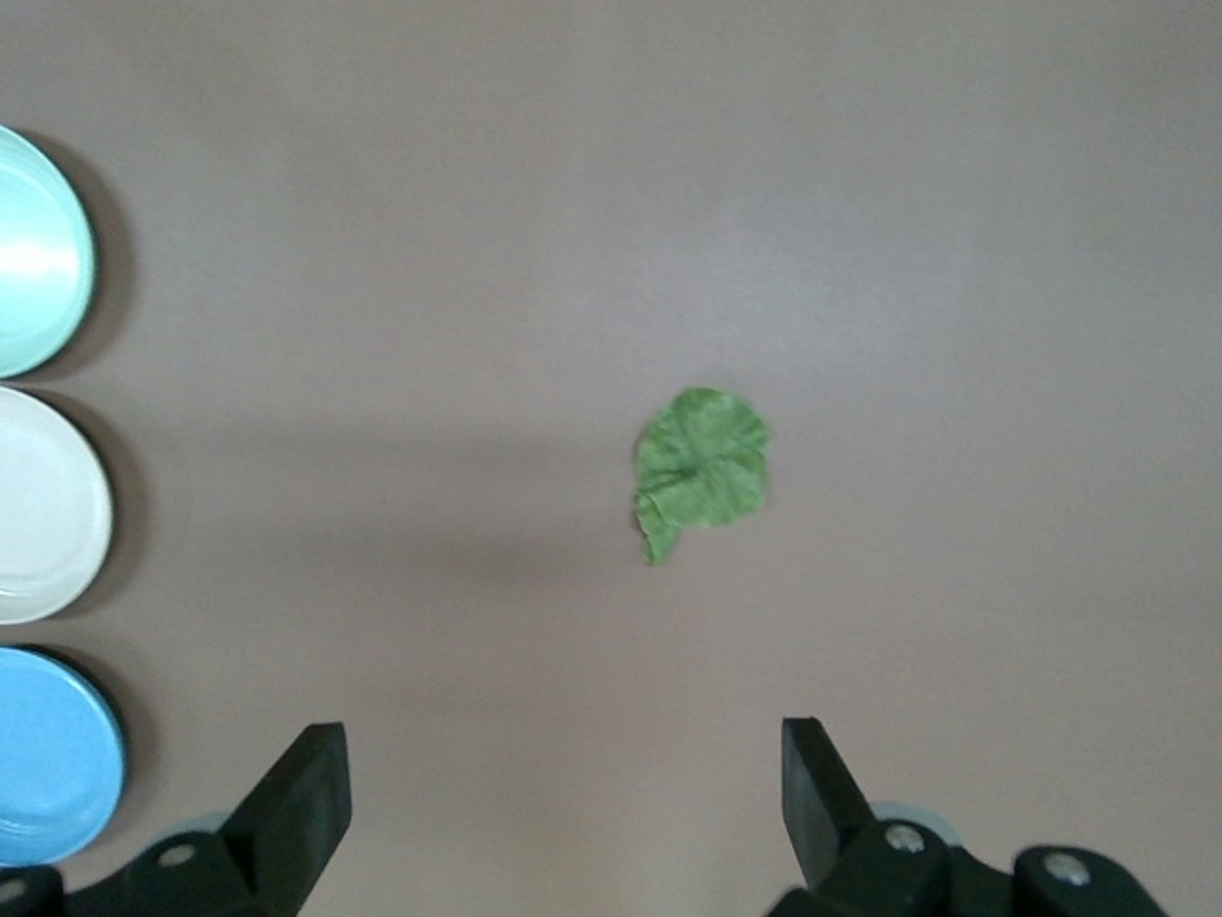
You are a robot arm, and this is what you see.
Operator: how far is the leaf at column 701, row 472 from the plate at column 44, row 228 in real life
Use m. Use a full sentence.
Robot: The actual distance between the plate at column 44, row 228 and the leaf at column 701, row 472 is close to 0.550 m.
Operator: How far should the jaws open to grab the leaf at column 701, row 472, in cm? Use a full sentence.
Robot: Edge to edge, the leaf at column 701, row 472 spans 10.0 cm.
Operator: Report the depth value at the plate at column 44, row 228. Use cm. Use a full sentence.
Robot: Along the camera's viewing axis, the plate at column 44, row 228 is 57.3 cm out.
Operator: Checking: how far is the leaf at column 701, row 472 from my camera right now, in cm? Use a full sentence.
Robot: From the lens, the leaf at column 701, row 472 is about 58.9 cm away.
